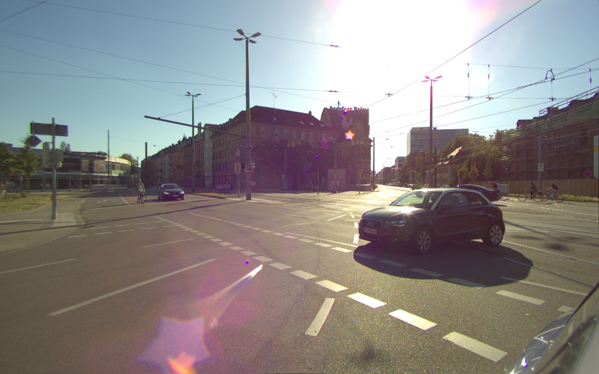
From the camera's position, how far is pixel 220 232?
9527 mm

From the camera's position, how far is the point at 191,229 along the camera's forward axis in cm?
1019

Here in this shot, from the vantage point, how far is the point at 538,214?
14.7m

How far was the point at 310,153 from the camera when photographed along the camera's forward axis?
73.9 meters

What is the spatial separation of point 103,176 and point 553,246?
7867 cm

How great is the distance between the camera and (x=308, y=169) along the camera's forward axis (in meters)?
79.6

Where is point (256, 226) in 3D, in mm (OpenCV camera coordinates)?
(-1332, 1433, 10725)

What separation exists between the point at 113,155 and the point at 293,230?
74.6 metres

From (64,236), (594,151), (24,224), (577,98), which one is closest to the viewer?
(64,236)

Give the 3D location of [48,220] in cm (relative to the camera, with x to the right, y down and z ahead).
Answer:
(-1056, 153, 1323)

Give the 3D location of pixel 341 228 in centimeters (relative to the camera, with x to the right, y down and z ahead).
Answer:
(152, 142, 1022)

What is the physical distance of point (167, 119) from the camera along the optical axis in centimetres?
2302

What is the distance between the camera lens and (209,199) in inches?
1051

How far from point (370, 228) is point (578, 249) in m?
4.65

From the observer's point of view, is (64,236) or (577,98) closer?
(64,236)

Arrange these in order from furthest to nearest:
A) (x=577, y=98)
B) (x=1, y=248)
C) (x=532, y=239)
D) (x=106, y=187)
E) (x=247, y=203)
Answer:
(x=106, y=187), (x=577, y=98), (x=247, y=203), (x=532, y=239), (x=1, y=248)

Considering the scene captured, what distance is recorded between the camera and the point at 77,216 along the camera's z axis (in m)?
15.6

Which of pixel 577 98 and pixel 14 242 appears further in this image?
pixel 577 98

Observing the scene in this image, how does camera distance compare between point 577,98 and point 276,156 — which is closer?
point 577,98

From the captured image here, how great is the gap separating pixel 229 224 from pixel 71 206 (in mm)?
15210

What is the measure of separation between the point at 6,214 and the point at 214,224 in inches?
447

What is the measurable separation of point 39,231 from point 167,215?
510cm

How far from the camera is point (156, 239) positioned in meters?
8.38
